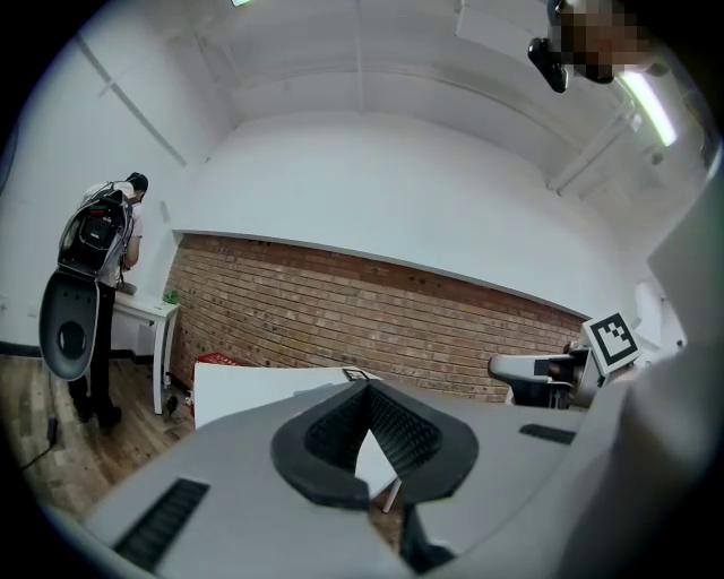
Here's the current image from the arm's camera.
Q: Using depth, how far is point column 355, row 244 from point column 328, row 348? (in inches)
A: Estimated: 25.9 in.
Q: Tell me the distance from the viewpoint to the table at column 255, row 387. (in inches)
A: Around 17.1 in.
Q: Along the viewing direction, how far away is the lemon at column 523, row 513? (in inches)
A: I'd need a view that shows the lemon, and this one doesn't.
